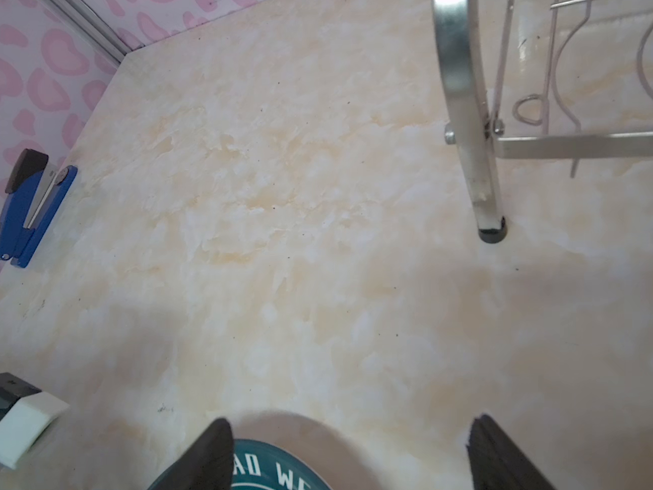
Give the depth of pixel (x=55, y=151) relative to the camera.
The depth is 640 mm.
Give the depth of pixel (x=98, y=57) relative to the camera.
The depth is 681 mm.
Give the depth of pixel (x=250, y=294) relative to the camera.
The depth is 271 mm.
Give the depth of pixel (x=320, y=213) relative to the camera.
The depth is 269 mm.
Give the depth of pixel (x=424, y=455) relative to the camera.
The depth is 171 mm.
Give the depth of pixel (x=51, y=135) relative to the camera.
The depth is 633 mm.
